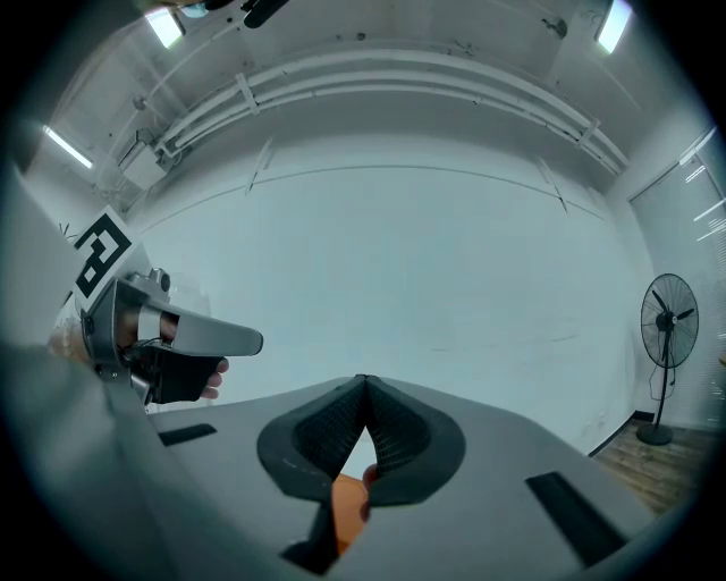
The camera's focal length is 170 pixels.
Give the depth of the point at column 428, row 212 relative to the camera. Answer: 33.5 in
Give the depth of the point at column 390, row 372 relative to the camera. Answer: 26.7 in
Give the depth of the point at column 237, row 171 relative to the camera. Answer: 42.6 in
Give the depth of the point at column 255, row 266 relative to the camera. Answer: 32.9 in
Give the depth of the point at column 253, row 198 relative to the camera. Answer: 38.2 in
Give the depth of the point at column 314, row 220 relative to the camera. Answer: 34.6 in
